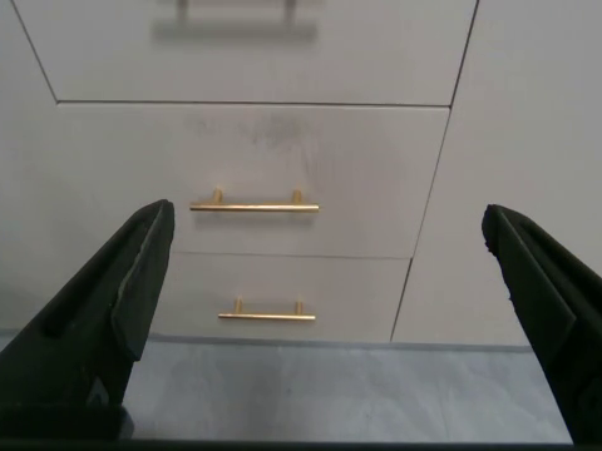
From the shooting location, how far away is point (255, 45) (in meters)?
0.399

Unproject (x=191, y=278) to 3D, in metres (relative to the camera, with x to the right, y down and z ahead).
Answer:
(-0.185, 0.089, 0.689)

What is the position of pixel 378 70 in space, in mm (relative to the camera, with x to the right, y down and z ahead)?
(78, -157, 412)

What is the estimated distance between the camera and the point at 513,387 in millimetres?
776

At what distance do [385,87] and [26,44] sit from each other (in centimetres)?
36.3

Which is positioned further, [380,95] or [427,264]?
[427,264]

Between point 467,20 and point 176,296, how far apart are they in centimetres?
60.3

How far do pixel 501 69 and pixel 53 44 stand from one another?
0.447 meters

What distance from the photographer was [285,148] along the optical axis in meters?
0.483

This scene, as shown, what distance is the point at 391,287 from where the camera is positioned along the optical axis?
661mm

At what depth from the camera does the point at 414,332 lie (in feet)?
2.501

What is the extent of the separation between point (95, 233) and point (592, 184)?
680mm

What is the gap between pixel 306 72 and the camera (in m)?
0.416

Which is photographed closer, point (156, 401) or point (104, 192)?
point (104, 192)

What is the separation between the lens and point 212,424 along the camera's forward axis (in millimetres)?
750

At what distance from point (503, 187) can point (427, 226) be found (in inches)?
4.21

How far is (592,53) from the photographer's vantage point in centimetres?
39.1

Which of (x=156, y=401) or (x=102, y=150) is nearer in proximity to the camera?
(x=102, y=150)

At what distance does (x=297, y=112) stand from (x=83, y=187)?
0.309 meters

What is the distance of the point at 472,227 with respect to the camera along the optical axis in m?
0.555

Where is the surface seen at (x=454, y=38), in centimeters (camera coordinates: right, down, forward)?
(14.7, -17.9, 38.7)
